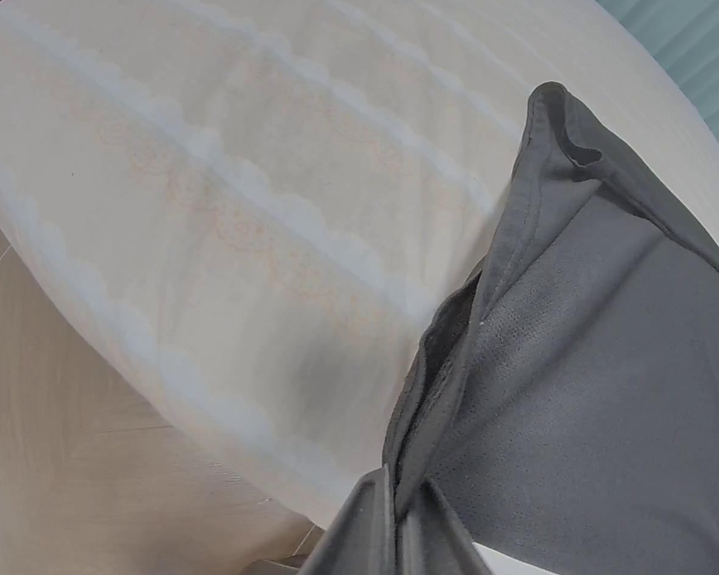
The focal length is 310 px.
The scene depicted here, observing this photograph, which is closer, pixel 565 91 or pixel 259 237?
pixel 259 237

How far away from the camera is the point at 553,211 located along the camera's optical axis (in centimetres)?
15.9

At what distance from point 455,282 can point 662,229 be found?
0.748 ft

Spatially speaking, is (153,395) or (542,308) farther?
(542,308)

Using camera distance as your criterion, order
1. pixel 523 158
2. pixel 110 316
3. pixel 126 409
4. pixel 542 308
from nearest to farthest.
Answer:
1. pixel 110 316
2. pixel 542 308
3. pixel 523 158
4. pixel 126 409

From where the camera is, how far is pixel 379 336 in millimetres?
123

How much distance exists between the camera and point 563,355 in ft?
0.45

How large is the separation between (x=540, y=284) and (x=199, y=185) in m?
0.16

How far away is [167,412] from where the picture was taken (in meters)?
0.12

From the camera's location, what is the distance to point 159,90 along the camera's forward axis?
133 mm

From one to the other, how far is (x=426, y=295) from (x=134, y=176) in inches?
5.38

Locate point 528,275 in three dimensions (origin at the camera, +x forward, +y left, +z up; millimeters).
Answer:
(143, -83, 7)

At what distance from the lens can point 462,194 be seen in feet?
0.52

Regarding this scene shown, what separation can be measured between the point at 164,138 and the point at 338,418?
14.2 centimetres

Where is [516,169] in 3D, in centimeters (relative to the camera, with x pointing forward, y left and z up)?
(17.2, -9.3, 7.4)

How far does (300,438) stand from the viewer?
0.349ft

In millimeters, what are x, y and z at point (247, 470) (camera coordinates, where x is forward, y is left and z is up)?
(114, 48, -74)

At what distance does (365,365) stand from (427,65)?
20.1 centimetres

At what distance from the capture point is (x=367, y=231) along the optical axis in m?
0.14

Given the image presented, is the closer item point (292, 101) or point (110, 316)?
point (110, 316)

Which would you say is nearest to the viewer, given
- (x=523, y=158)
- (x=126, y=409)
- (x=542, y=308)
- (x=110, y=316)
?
(x=110, y=316)

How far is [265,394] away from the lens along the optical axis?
10.8cm

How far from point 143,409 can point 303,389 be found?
502mm
